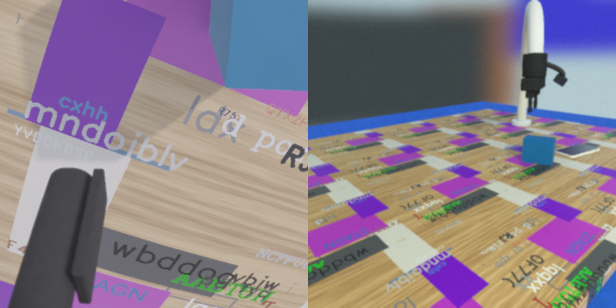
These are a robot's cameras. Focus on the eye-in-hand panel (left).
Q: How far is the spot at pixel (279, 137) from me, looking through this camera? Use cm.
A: 26.2 cm
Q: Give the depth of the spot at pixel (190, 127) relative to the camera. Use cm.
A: 26.0 cm
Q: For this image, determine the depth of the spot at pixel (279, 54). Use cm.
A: 15.6 cm
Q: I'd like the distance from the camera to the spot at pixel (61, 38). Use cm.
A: 22.8 cm
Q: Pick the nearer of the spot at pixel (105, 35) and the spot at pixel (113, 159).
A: the spot at pixel (105, 35)
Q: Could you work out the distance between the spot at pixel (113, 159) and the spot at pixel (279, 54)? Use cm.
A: 14.8 cm
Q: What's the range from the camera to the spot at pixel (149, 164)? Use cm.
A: 27.7 cm
